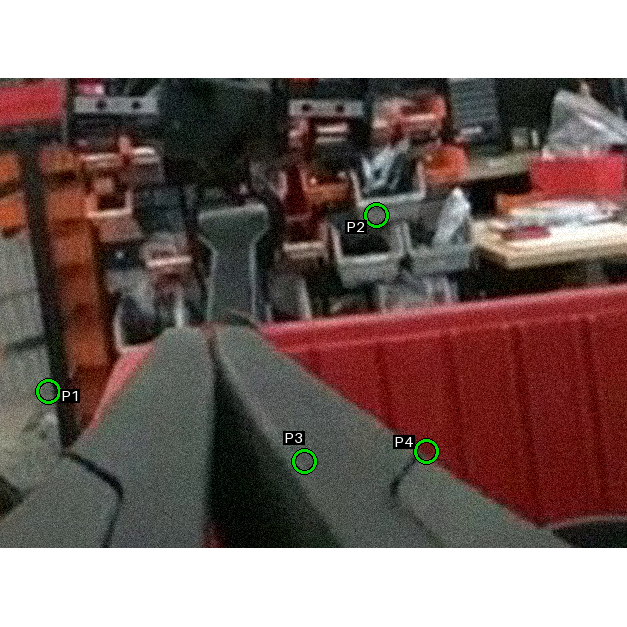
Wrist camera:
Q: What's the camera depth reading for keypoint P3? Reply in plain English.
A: Keypoint P3 sits about 76 mm away.
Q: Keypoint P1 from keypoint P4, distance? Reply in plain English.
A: Estimated: 2622 mm.
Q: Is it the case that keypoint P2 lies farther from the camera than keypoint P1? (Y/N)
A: N
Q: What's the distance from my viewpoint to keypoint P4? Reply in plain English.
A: Its depth is about 523 mm.
